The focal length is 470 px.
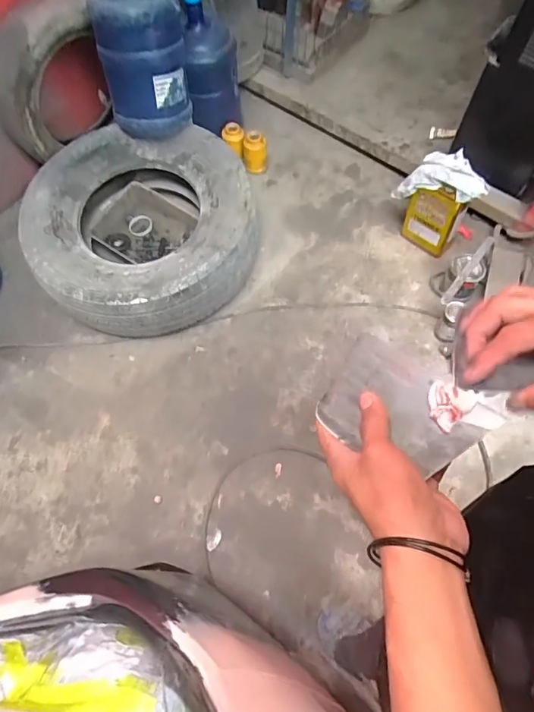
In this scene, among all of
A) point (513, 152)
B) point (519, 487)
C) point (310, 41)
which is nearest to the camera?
point (519, 487)

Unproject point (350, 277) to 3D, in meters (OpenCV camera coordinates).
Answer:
(0.272, -0.257, 1.554)

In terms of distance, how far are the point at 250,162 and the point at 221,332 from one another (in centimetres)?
59.8

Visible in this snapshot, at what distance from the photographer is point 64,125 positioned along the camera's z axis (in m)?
1.42

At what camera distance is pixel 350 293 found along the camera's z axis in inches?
60.82

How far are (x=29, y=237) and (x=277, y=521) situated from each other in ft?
3.42

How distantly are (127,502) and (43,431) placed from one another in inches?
12.52

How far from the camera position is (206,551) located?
122.7cm

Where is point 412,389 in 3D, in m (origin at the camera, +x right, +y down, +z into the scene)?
(0.125, 0.028, 0.408)

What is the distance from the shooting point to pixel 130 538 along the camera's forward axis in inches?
49.48

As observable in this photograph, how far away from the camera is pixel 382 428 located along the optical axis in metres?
0.37

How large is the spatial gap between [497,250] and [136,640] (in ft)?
4.87

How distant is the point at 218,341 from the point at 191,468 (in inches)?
16.95

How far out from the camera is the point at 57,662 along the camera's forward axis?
0.52m

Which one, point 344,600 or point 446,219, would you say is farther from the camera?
point 446,219

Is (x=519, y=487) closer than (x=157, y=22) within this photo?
Yes

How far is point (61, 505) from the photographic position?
1281 millimetres

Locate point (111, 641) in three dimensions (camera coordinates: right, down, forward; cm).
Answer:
(-17.3, 31.6, 52.7)

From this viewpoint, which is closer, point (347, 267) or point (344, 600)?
point (344, 600)

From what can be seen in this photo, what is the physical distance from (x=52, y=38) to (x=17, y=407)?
982 mm

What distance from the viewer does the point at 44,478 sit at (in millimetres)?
1314

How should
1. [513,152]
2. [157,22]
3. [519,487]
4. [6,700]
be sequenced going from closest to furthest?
[519,487] → [6,700] → [157,22] → [513,152]

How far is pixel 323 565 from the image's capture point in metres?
1.23
